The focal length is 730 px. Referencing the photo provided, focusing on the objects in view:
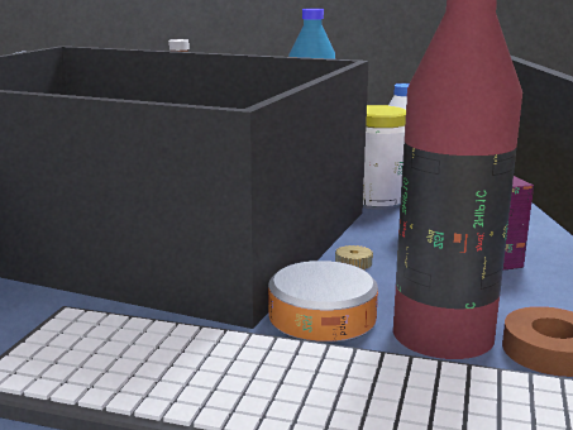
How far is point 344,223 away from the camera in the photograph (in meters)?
0.767

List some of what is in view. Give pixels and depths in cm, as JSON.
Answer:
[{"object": "keyboard", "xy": [354, 417], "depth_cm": 42.9}, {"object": "jar", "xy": [383, 157], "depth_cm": 81.5}]

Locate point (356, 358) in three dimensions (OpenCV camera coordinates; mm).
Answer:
(47, 97, 493)

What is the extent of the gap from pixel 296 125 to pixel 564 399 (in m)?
0.286

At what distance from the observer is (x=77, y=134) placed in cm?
57.3

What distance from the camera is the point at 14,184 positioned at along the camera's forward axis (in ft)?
2.014

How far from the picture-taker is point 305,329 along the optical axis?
0.539m

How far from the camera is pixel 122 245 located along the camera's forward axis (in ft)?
1.937

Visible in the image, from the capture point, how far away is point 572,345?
0.508m

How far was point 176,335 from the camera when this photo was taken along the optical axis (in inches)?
20.55

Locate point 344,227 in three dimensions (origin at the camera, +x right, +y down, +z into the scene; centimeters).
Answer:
(6.1, 1.3, 76.9)

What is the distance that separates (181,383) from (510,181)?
257 mm

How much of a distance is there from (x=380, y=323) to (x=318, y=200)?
0.146 m

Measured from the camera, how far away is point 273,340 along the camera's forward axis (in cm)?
52.0
